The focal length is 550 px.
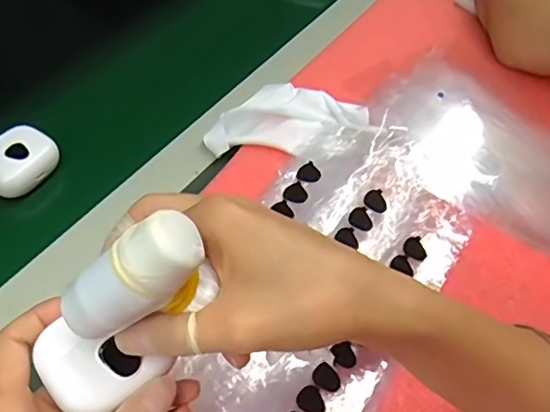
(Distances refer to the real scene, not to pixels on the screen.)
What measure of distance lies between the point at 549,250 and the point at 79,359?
0.343m

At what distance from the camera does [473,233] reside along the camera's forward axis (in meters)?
0.415

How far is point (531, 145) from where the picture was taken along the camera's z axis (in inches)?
19.20

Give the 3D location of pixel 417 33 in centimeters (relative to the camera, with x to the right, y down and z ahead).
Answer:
(13.9, -16.9, 56.5)

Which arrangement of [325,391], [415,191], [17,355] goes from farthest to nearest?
[415,191], [325,391], [17,355]

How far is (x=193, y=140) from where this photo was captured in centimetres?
45.9

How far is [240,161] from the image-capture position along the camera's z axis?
43.2 cm

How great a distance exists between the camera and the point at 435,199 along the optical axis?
1.370 ft

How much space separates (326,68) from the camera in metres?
0.533

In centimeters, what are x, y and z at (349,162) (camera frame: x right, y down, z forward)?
(5.5, -3.2, 42.1)

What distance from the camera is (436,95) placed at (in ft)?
1.677

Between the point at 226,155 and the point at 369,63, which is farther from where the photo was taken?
the point at 369,63

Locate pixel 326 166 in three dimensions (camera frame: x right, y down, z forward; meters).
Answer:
(0.038, -0.029, 0.421)

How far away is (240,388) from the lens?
32.2 centimetres

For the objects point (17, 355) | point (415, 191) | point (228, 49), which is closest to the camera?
point (17, 355)

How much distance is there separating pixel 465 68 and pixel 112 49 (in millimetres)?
577

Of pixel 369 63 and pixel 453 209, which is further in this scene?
pixel 369 63

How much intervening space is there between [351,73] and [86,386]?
39.5 cm

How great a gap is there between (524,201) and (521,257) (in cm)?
6.2

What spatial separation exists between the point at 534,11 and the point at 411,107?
0.170 meters

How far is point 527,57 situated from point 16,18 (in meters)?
0.700

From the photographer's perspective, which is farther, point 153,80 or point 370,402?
point 153,80

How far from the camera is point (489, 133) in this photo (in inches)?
19.15
